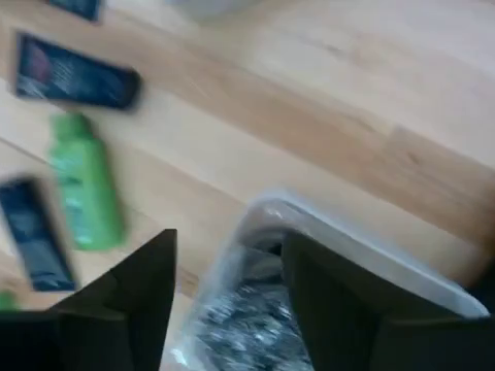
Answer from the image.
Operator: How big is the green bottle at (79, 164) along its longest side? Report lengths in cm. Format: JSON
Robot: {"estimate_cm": 9.7}
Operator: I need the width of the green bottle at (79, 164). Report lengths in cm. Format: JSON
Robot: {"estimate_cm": 3.5}
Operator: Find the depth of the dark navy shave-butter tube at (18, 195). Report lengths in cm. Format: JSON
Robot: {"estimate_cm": 24.6}
